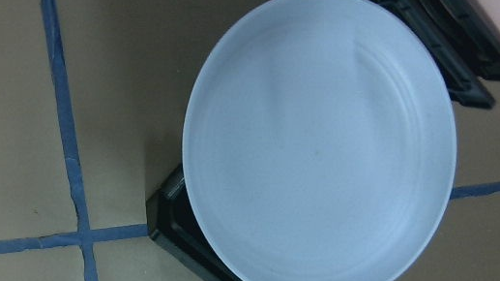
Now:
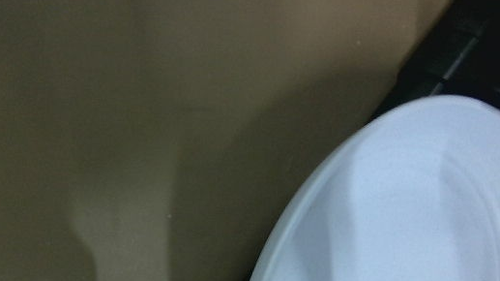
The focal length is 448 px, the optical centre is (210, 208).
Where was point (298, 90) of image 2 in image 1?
[259, 0]
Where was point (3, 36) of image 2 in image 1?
out of view
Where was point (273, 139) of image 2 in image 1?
hidden
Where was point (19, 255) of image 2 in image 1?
[96, 82]
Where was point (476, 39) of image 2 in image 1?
out of view
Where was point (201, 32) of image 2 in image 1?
out of view
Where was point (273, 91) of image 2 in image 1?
out of view
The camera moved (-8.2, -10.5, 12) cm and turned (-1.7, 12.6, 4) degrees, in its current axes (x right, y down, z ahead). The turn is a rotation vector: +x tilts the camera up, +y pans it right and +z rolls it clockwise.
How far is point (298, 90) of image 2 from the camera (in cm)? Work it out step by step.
Match in image 1: (259, 0)
Lens distortion: small
Without the rotation = (259, 0) rotated by (1.7, -12.6, -4) degrees = (145, -17)
Parallax in x = 145 - 298 = -153 px
Pixels from centre = 145 - 210 = -65 px
Depth = (focal length * move right - pixels from centre * move ahead) / parallax = (448 * (-8.2) - (-65) * 12) / (-153) = (-3673.6 - (-780)) / (-153) = -2893.6 / (-153) = 18.9 cm
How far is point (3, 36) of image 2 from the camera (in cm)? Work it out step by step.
Match in image 1: out of view, so can't triangulate
Estimated depth ≈ 14.3 cm
